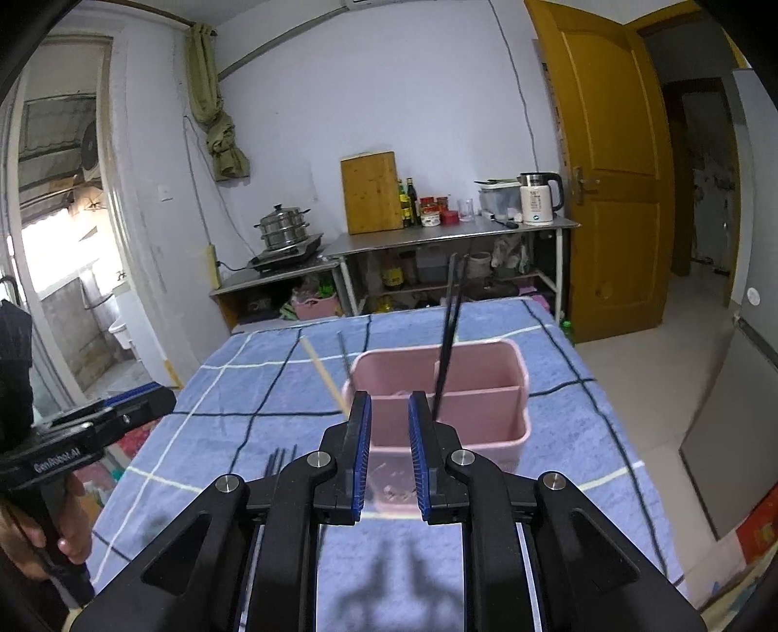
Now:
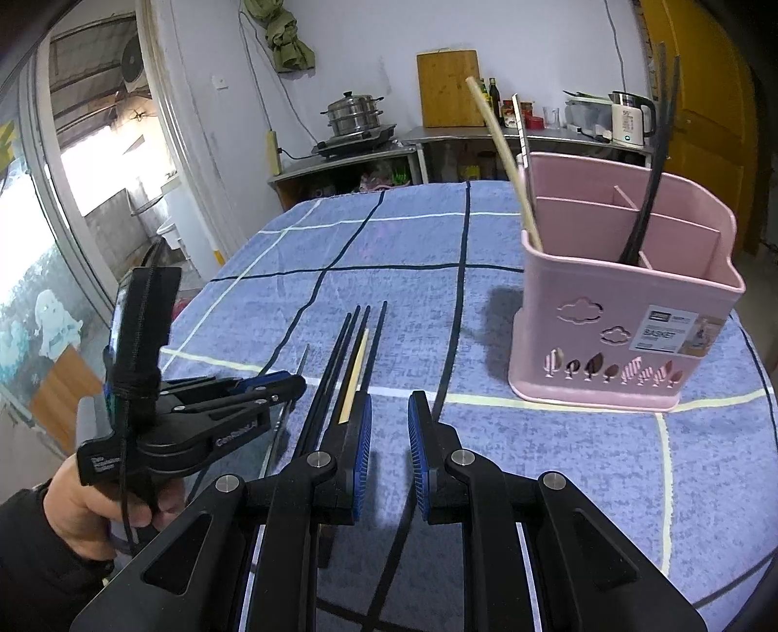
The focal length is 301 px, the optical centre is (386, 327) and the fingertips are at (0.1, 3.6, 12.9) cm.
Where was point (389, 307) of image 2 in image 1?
[298, 449]
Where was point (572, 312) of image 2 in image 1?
[388, 469]
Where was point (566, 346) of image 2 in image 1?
[393, 485]
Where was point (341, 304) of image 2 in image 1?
[265, 445]
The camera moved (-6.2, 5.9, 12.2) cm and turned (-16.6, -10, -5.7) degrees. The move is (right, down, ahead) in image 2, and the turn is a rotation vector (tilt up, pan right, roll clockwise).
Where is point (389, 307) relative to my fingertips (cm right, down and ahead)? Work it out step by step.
In image 1: (298, 449)
Lens distortion: too large to triangulate
Depth by eye ≈ 28.8 cm
Right of the camera = (x - centre x) × depth / focal length = (389 - 386) × 28.8 / 301 = 0.3 cm
Down from the camera = (y - centre y) × depth / focal length = (307 - 327) × 28.8 / 301 = -1.9 cm
Offset = (right, down, depth) - fingertips = (0.3, -1.9, 28.8) - (0.1, 3.6, 12.9) = (0.2, -5.5, 15.9) cm
Would the fingertips close on that exact spot? no
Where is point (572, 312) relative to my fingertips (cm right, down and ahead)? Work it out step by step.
In image 1: (388, 469)
Lens distortion: too large to triangulate
Depth by eye ≈ 13.2 cm
Right of the camera ≈ 9.5 cm
Down from the camera ≈ -0.8 cm
Offset = (right, down, depth) - fingertips = (9.5, -0.8, 13.2) - (0.1, 3.6, 12.9) = (9.4, -4.4, 0.3) cm
Would the fingertips close on that exact spot? no
